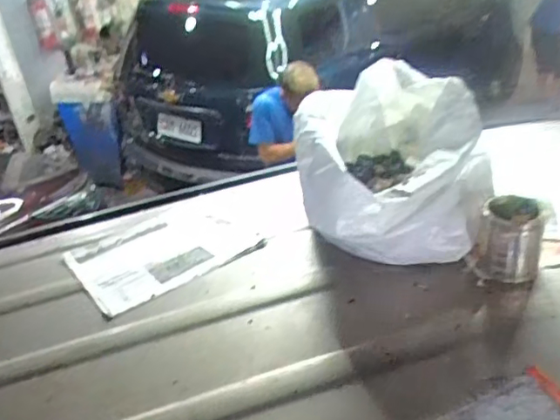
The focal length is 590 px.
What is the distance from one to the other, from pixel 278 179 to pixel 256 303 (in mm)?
514

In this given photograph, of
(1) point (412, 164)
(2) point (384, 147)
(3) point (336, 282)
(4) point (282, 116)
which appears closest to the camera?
(3) point (336, 282)

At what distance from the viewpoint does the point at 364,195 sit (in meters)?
0.895

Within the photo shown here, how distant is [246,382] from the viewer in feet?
2.665

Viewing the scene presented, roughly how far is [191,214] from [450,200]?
1.857 feet

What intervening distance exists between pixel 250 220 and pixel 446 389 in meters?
0.559

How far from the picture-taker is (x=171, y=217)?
4.221 ft

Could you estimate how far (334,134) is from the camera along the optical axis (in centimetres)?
123.0

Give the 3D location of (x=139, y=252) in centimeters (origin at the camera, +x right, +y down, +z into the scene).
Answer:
(-27.7, 8.3, 116.6)

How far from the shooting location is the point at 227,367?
886 millimetres

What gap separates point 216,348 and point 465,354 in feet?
1.205

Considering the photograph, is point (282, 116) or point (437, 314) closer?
point (437, 314)

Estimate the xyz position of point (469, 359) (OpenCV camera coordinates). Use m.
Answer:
(0.269, 0.212, 0.830)

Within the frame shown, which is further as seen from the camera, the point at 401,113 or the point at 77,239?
the point at 77,239

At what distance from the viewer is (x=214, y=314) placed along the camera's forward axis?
970mm

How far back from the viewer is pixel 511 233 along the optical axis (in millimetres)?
937

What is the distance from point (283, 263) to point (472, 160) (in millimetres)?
390

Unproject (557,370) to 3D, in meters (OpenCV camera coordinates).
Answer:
(0.378, 0.218, 0.793)

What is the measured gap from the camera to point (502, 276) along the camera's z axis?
3.161 feet

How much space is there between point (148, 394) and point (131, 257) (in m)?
0.375

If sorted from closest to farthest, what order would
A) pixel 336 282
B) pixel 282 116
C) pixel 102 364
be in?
pixel 102 364 < pixel 336 282 < pixel 282 116

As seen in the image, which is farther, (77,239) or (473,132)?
(77,239)

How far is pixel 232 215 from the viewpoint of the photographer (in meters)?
1.273
